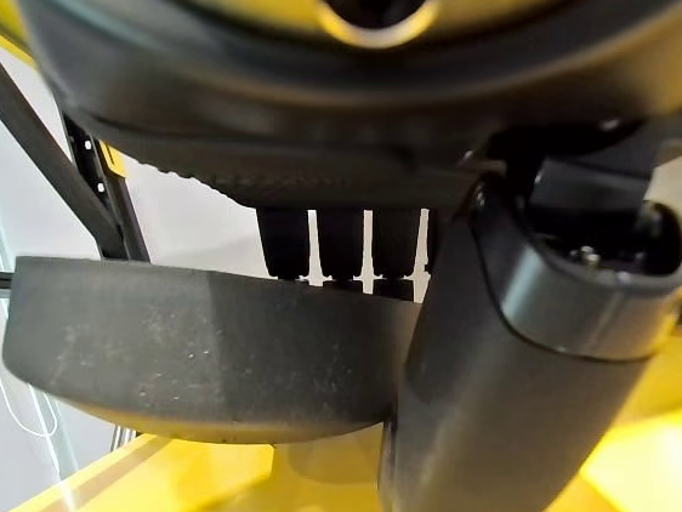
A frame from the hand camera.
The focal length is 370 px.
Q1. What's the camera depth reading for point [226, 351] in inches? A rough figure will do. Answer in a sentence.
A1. The distance from the camera to point [226, 351] comes out to 3 in.

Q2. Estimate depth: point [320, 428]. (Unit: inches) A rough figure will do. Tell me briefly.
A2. The distance between the lens and point [320, 428] is 3 in.

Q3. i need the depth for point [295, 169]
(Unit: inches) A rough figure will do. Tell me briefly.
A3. Measured from the camera, point [295, 169] is 3 in away.

